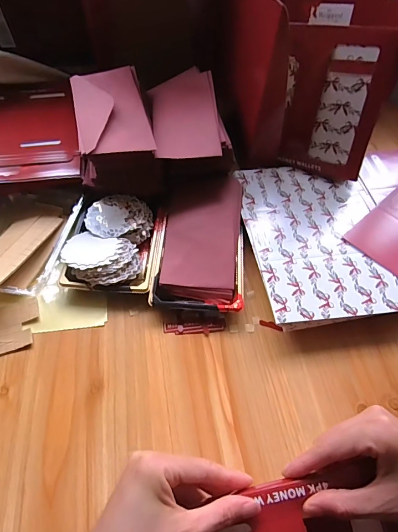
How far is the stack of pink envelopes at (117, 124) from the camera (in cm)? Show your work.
Opposite edges: (122, 67), (140, 196)
Physical span ~ 18.9 cm
Span in the image = sqrt((140 - 122)**2 + (196 - 67)**2) = 130 px
Focal length ~ 360 px
Depth = focal length * physical span / span in the image = 360 * 18.9 / 130 = 52.3 cm
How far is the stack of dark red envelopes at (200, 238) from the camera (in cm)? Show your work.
Opposite edges: (208, 180), (198, 299)
Physical span ~ 16.1 cm
Span in the image = sqrt((208 - 198)**2 + (299 - 180)**2) = 119 px
Depth = focal length * physical span / span in the image = 360 * 16.1 / 119 = 48.7 cm
